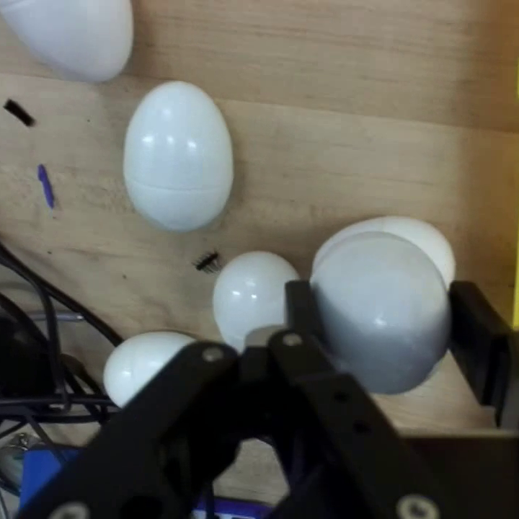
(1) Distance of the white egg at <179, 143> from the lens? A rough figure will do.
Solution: About 21 cm.
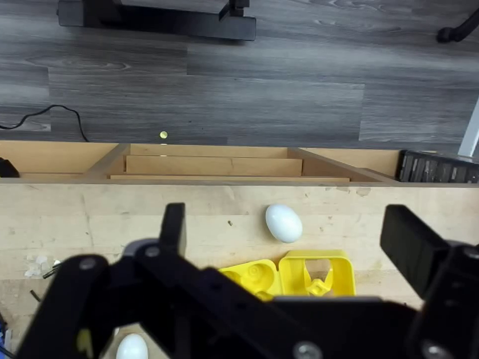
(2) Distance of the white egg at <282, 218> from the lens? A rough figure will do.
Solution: About 52 cm.
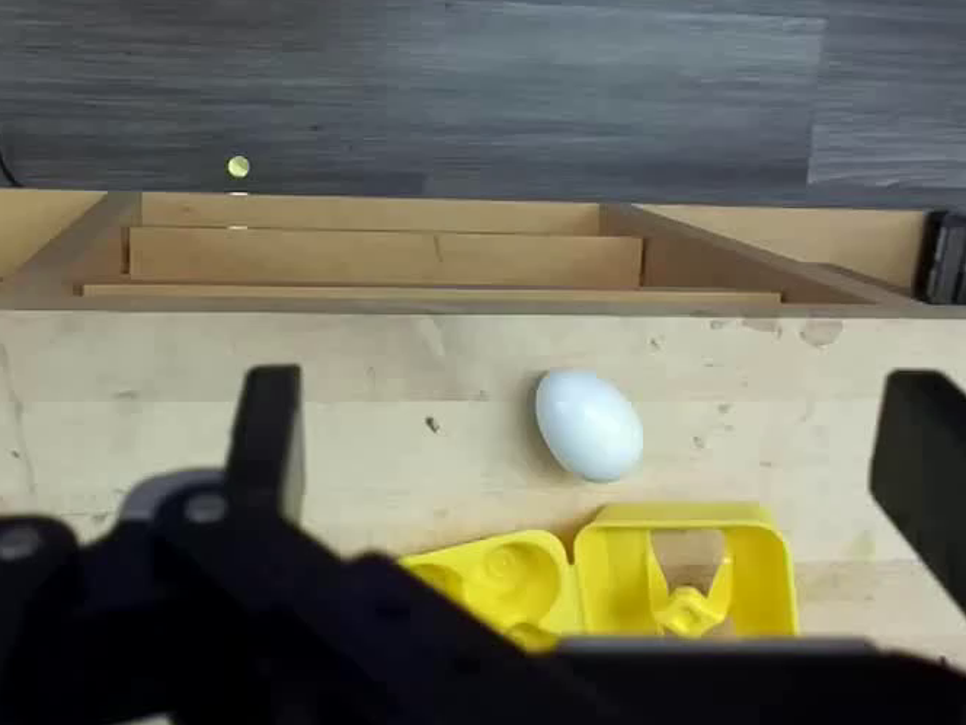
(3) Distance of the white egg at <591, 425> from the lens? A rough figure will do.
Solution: About 52 cm.
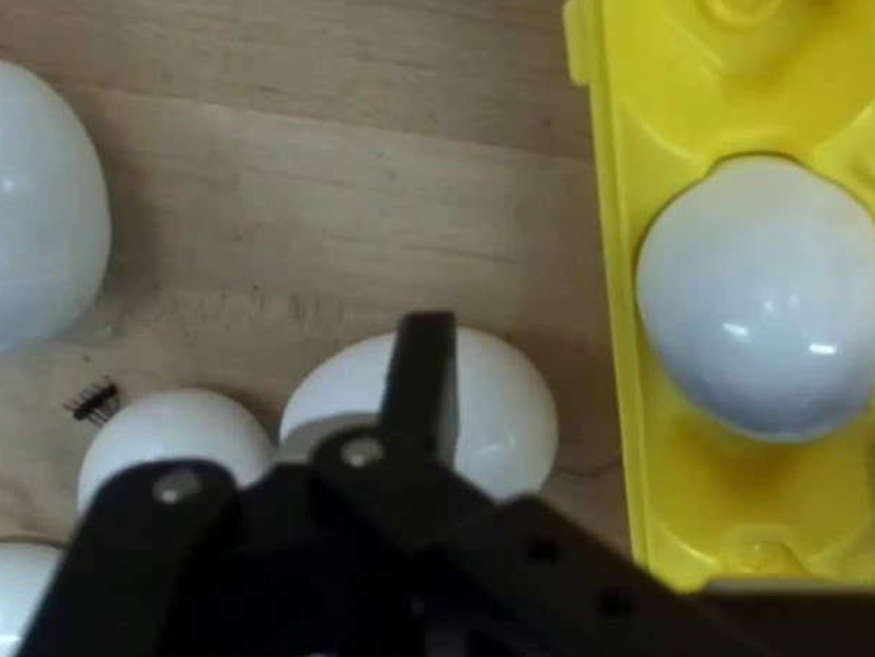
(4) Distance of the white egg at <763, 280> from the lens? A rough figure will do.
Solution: About 16 cm.
